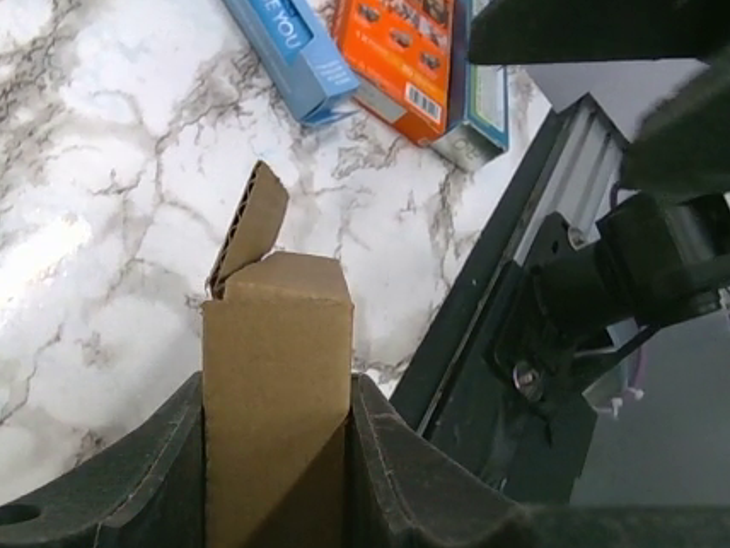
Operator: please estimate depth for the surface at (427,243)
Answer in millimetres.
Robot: That's 483mm.
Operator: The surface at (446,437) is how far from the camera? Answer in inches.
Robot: About 16.5in from the camera.
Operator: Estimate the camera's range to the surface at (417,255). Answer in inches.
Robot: Approximately 18.5in.
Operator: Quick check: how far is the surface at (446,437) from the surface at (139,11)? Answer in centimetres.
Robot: The distance is about 31.8cm.
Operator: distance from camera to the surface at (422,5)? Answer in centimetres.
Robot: I'd estimate 55.8cm.
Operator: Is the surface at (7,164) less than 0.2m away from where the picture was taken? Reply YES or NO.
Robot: NO
